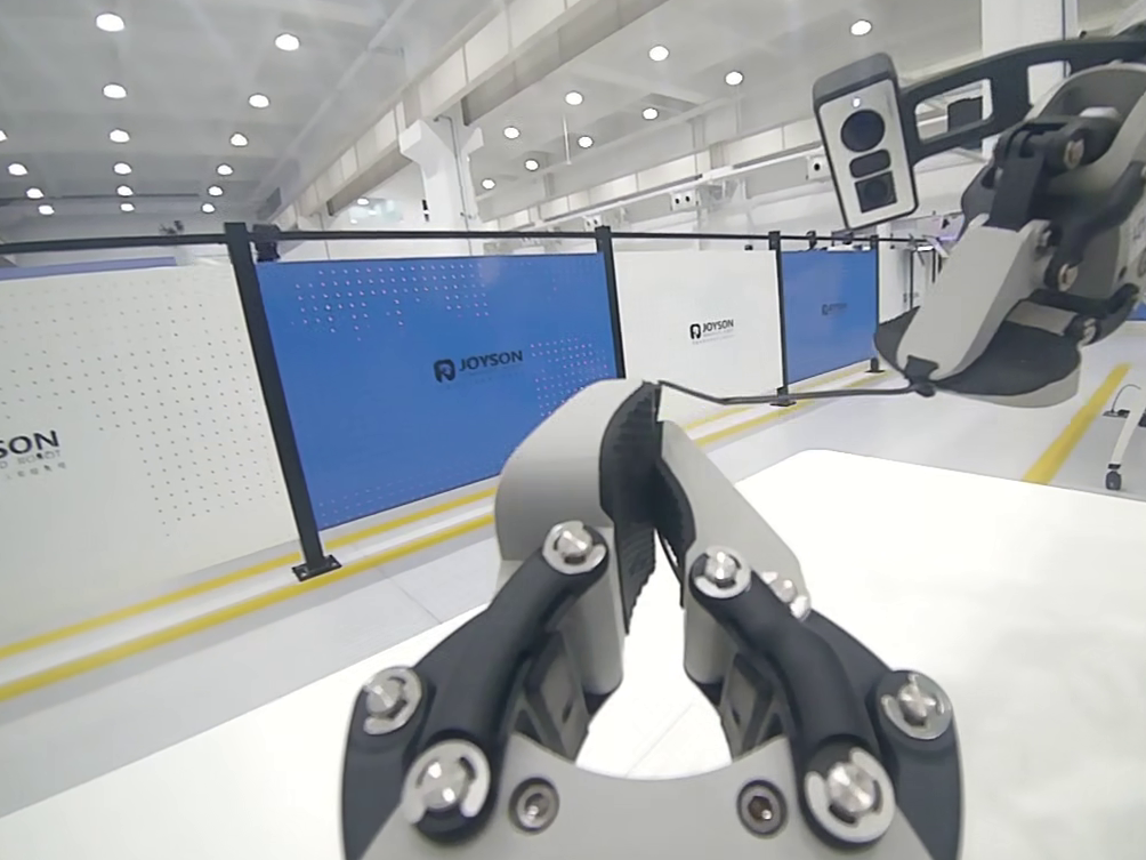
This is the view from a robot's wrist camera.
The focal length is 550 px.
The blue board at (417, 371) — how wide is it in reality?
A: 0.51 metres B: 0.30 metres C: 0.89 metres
C
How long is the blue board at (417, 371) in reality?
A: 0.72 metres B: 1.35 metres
B
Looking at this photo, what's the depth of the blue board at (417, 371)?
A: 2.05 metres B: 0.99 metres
A
